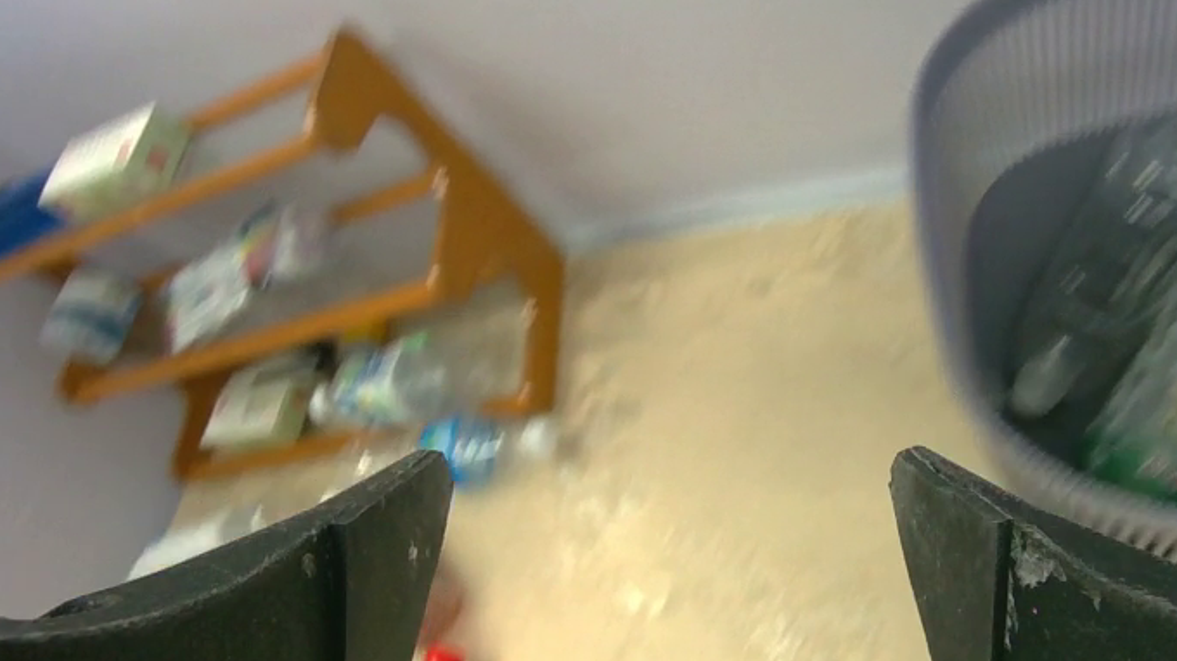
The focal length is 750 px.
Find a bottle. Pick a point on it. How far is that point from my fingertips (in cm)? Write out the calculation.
Where the fingertips would meet: pixel (669, 460), depth: about 15.0 cm
Bottle: pixel (1169, 189), depth: about 35.8 cm
Ahead = object depth - fingertip depth = 35.8 - 15.0 = 20.8 cm
Right of the fingertips: about 24.0 cm
Down from the fingertips: about -10.8 cm
Distance = sqrt(ahead^2 + right^2 + down^2) = sqrt(20.8^2 + 24.0^2 + (-10.8)^2) = 33.5 cm
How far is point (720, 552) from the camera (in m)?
0.57
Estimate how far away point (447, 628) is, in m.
0.64
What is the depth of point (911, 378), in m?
0.57
